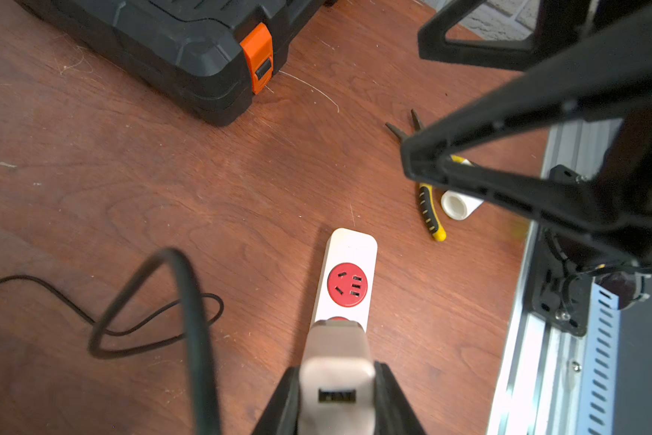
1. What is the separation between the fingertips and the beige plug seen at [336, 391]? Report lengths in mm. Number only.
12
